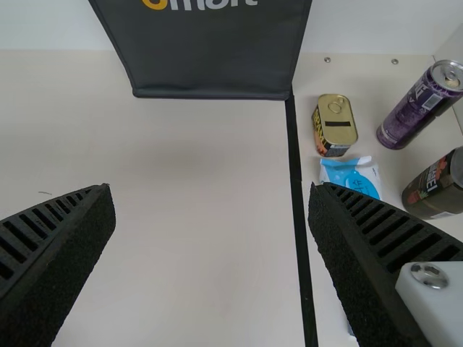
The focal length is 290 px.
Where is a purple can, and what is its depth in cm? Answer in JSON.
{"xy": [438, 90], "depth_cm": 37.3}
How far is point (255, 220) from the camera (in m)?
0.445
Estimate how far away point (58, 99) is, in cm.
53.8
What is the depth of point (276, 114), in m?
0.528
